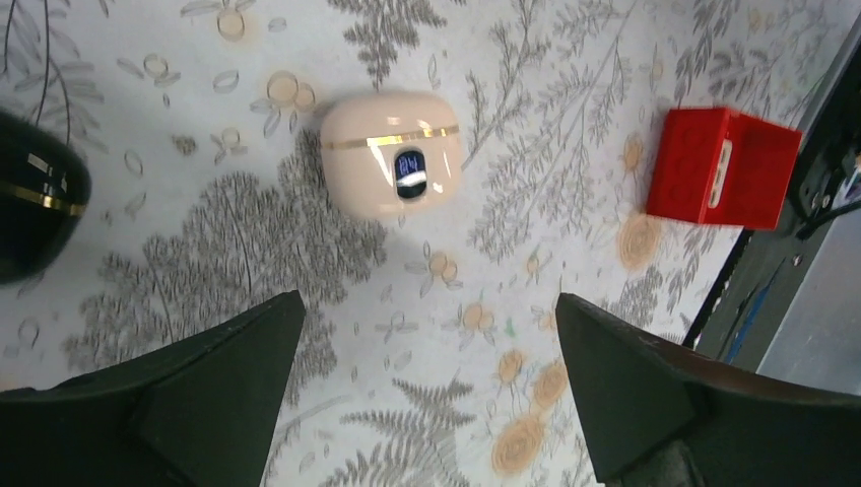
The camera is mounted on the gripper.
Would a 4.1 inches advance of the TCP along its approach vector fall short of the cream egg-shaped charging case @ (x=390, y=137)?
no
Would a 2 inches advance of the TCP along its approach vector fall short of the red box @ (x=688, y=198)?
yes
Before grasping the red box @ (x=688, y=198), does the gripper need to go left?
no
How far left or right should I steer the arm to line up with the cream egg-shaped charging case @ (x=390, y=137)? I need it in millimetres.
left: 13
